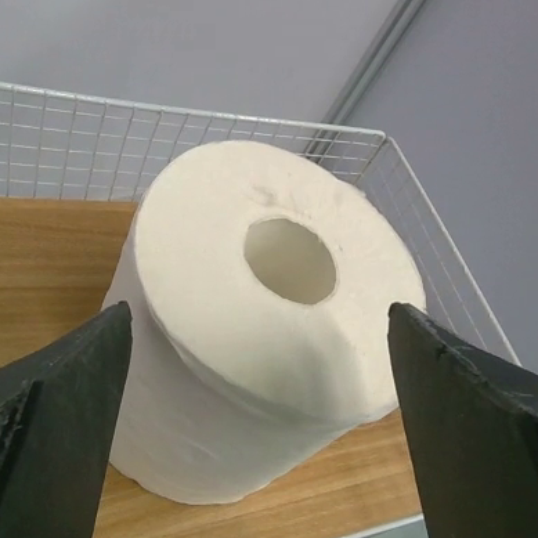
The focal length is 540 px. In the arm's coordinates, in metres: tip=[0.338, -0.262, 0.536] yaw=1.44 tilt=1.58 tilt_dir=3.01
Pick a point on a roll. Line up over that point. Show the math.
Roll: at (249, 403)
Spot straight below the gripper: (235, 340)
Error right in the image ≈ 0.007 m
Error up in the image ≈ -0.016 m
Image right, in the arm's axes = (cos(yaw), sin(yaw)) = (cos(1.44), sin(1.44)) = (0.130, 0.991)
Image up, in the arm's axes = (-sin(yaw), cos(yaw)) = (-0.991, 0.130)
Move = error right * image right + error up * image up = 0.007 * (0.130, 0.991) + (-0.016) * (-0.991, 0.130) = (0.017, 0.005) m
Target = tip + move = (0.338, -0.262) + (0.017, 0.005) = (0.355, -0.257) m
Distance to move = sqrt(0.017^2 + 0.005^2) = 0.018 m
Already lined up (within 0.02 m)? 0.018 < 0.02, so yes
